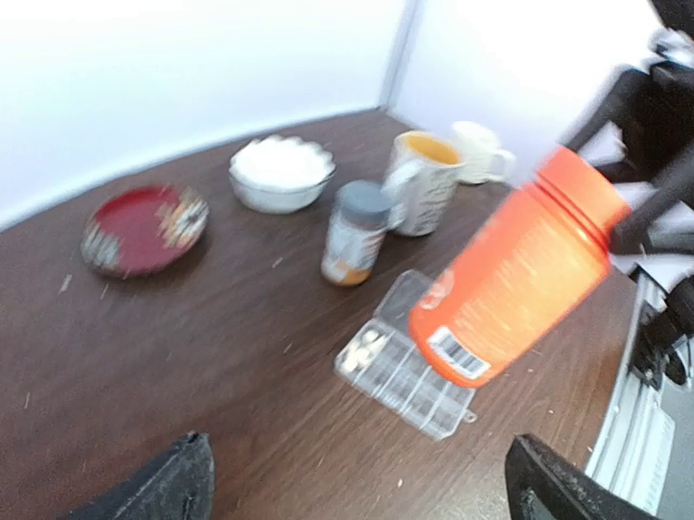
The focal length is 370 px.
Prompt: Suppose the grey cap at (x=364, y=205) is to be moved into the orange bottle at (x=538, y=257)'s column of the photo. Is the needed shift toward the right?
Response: yes

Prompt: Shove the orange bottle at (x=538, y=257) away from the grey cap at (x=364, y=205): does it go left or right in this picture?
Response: right

